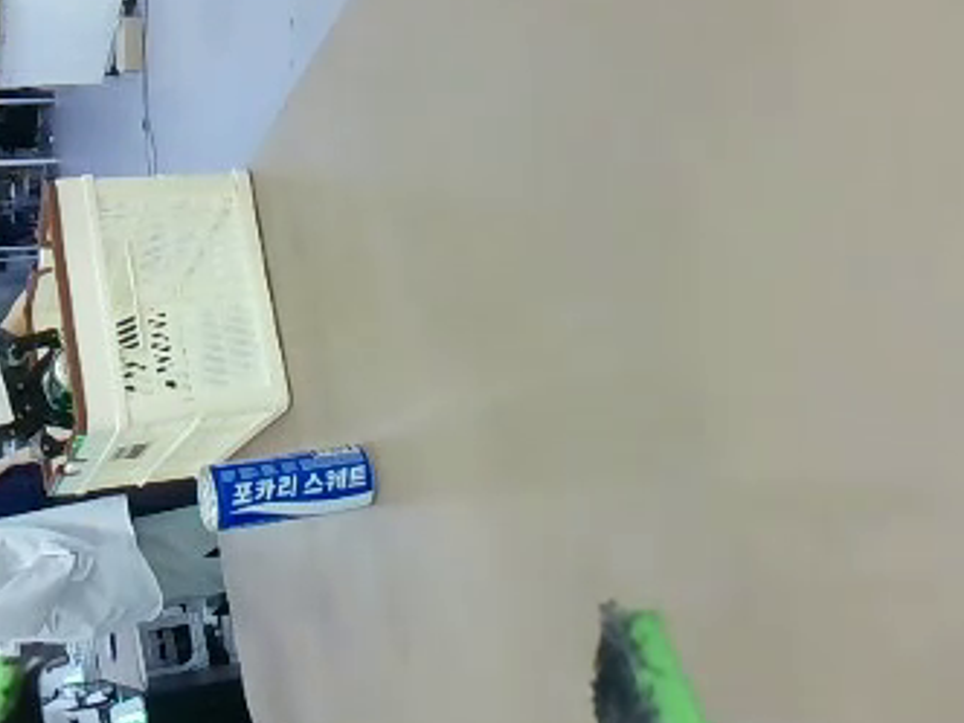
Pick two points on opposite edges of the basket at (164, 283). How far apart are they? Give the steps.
True span ≈ 19.8 cm
Edge pixels: (65, 337), (274, 329)
Span in the image = √((274 − 65)² + (337 − 329)²) = 209 px
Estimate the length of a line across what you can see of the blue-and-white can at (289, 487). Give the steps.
True span ≈ 13.5 cm
Edge pixels: (202, 500), (371, 475)
Span in the image = √((371 − 202)² + (500 − 475)²) = 171 px
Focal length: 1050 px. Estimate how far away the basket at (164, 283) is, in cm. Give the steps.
Depth = focal length × true span / span in the image = 1050 × 19.8 / 209 = 99.5 cm
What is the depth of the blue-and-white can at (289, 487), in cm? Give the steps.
Depth = focal length × true span / span in the image = 1050 × 13.5 / 171 = 82.9 cm
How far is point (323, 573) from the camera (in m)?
0.959
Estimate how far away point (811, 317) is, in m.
0.391
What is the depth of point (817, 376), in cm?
39.0
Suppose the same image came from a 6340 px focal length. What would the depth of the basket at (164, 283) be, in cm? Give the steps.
Depth = focal length × true span / span in the image = 6340 × 19.8 / 209 = 600.6 cm
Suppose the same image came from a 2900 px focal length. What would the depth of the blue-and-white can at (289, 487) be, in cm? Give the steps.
Depth = focal length × true span / span in the image = 2900 × 13.5 / 171 = 228.9 cm
